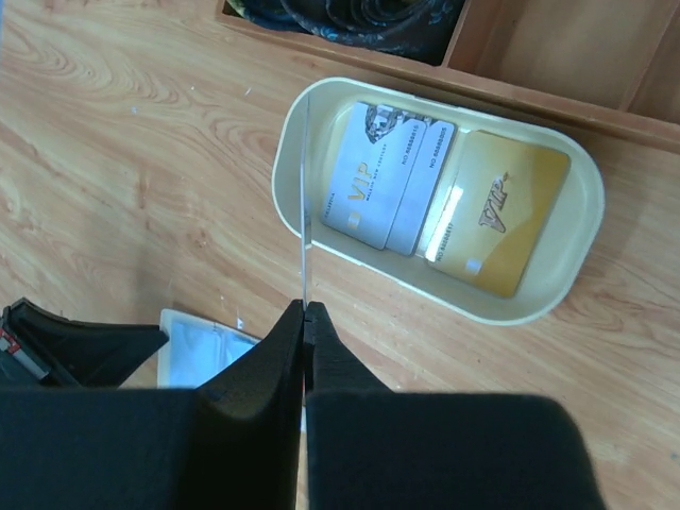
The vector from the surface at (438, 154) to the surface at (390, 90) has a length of 50 mm.
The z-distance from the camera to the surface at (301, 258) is 349 mm.
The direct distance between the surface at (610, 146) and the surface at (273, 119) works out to 227 mm.
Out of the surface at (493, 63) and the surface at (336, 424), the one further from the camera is the surface at (493, 63).
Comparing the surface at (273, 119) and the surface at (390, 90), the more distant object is the surface at (273, 119).
